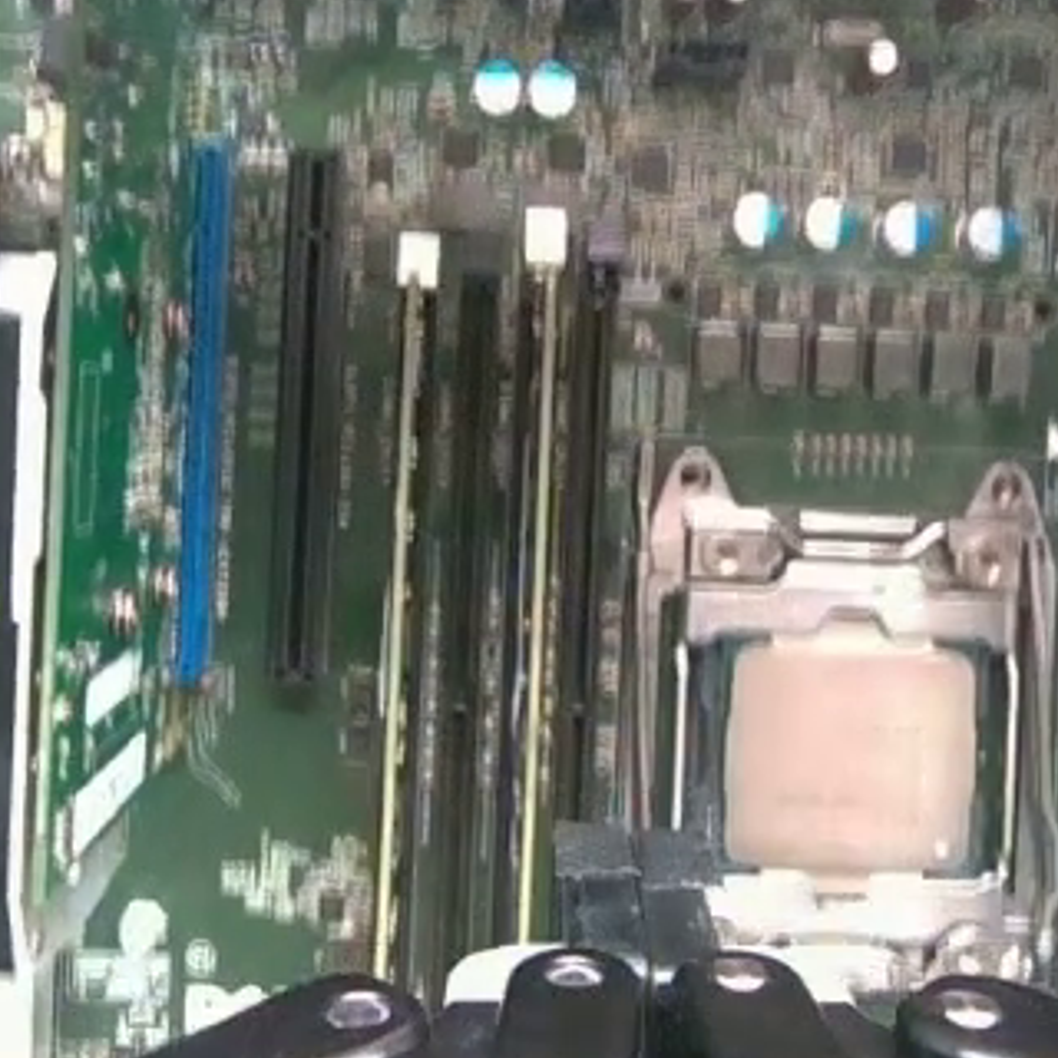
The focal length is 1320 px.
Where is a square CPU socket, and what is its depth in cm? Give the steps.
Position in the image: (851, 768)
Edges: (725, 755), (976, 755)
Apparent size = 976 − 725 = 251 px
Real size ≈ 4.4 cm
Depth = focal length × real size ÷ apparent size = 1320 × 4.4 ÷ 251 = 23.1 cm
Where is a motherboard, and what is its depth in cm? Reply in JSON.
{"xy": [209, 421], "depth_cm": 22.2}
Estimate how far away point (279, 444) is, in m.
0.23
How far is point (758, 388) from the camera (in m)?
0.23
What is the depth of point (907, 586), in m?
0.23
